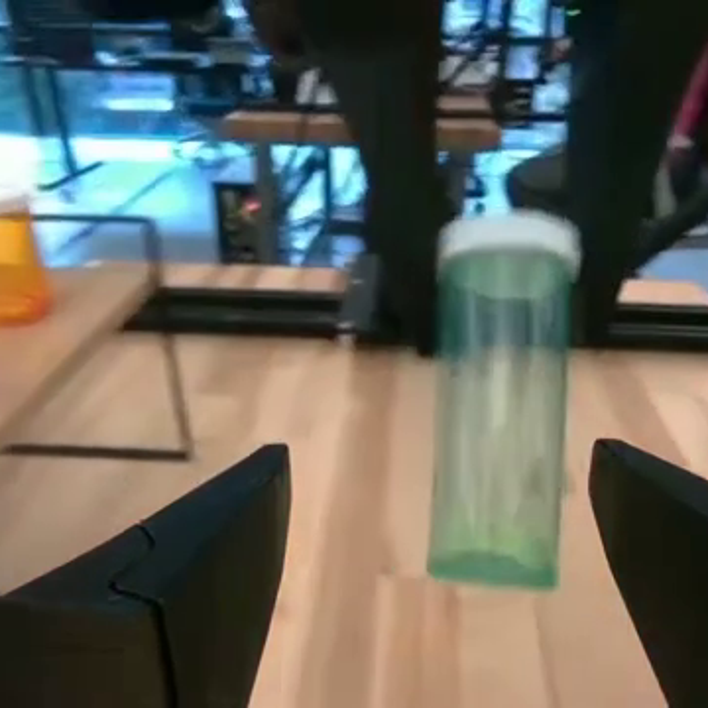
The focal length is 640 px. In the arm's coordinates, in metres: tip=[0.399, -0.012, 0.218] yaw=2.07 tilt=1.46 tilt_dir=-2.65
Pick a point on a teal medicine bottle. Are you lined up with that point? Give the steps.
Teal medicine bottle: pixel (504, 402)
Where the gripper would land if lowered vertically: (441, 471)
Error right in the image ≈ 0.009 m
Error up in the image ≈ 0.001 m
Image right, in the arm's axes = (cos(yaw), sin(yaw)) = (cos(2.07), sin(2.07)) = (-0.479, 0.878)
Image up, in the arm's axes = (-sin(yaw), cos(yaw)) = (-0.878, -0.479)
Move = error right * image right + error up * image up = 0.009 * (-0.479, 0.878) + 0.001 * (-0.878, -0.479) = (-0.005, 0.007) m
Target = tip + move = (0.399, -0.012) + (-0.005, 0.007) = (0.394, -0.005) m
Length of the move = sqrt((-0.005)^2 + 0.007^2) = 0.009 m
Lined up (within 0.02 m)? 0.009 < 0.02, so yes
